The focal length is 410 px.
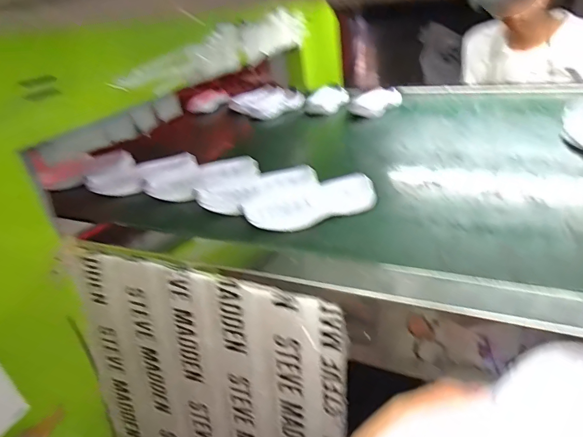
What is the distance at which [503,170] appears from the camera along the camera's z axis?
1.757 ft

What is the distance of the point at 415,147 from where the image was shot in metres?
0.64

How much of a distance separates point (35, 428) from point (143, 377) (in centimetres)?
13.6

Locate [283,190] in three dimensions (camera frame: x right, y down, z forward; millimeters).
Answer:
(-10, -37, 536)

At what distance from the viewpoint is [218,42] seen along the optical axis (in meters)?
0.71

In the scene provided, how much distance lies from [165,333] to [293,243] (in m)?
0.18

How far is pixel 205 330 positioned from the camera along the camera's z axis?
0.45 meters

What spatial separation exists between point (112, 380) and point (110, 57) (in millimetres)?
415

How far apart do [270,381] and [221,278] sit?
4.62 inches

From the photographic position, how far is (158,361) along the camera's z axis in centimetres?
50.6

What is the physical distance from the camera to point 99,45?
19.42 inches

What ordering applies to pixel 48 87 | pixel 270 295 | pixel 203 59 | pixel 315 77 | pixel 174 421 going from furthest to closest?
pixel 315 77
pixel 203 59
pixel 174 421
pixel 48 87
pixel 270 295

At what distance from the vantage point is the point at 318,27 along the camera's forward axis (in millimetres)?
1039

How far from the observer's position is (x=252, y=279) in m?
0.40

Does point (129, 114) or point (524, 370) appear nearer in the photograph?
point (524, 370)

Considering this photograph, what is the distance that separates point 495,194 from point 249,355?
0.34m

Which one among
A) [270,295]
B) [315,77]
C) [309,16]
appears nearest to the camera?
[270,295]

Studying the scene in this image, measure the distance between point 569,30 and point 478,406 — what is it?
1.33 meters

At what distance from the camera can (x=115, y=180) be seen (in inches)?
25.13

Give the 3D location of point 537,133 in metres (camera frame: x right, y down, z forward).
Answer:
(0.380, -0.132, 0.613)

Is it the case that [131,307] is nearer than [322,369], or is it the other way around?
[322,369]

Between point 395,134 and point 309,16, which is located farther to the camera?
point 309,16

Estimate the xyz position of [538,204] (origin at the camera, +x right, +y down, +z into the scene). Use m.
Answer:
(0.276, -0.016, 0.447)
